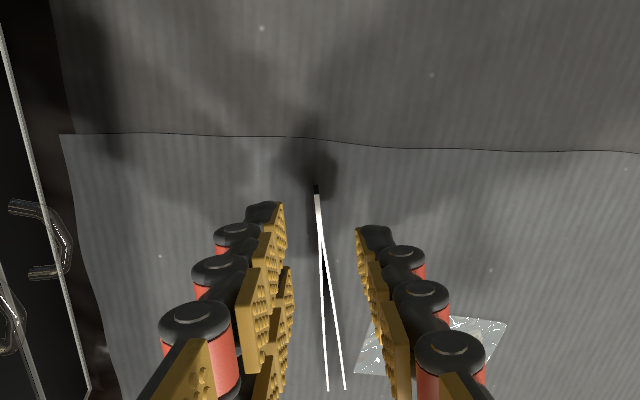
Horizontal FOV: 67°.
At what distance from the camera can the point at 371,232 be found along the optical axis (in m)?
0.173

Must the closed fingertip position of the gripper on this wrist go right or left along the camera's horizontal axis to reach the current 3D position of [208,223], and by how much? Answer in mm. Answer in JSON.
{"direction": "left", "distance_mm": 49}

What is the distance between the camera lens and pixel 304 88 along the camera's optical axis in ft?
0.592

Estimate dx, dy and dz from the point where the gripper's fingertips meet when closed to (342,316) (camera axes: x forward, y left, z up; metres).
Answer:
(0.075, -0.010, -0.032)

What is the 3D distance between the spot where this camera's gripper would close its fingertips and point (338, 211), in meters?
0.047

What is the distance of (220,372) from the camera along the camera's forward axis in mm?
100

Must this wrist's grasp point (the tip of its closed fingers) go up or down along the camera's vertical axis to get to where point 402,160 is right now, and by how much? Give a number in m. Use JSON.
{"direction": "up", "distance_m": 0.042}

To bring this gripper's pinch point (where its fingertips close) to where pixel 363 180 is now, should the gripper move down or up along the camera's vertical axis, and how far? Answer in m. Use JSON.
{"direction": "up", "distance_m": 0.034}

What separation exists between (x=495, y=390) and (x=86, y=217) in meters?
0.234

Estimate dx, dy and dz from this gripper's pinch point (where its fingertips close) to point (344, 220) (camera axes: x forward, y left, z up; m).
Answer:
(0.045, -0.009, 0.017)

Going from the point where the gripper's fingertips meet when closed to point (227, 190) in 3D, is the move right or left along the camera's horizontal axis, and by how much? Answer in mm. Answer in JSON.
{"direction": "left", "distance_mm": 39}

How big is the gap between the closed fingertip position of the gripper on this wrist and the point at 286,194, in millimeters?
48

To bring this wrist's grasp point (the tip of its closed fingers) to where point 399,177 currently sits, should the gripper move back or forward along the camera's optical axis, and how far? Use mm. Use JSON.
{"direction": "forward", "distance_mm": 34}

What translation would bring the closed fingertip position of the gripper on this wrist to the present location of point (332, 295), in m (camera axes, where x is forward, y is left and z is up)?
(0.054, -0.004, -0.018)

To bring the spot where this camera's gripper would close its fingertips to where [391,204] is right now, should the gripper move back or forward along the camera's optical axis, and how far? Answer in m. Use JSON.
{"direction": "forward", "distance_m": 0.041}

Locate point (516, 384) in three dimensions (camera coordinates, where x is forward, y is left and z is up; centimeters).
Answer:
(27.6, -11.1, -10.5)

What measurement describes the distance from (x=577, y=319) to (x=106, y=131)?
240 mm

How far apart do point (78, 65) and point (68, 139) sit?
3.0 centimetres

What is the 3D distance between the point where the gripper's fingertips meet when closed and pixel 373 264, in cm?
2.4

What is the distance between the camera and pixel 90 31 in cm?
16.7
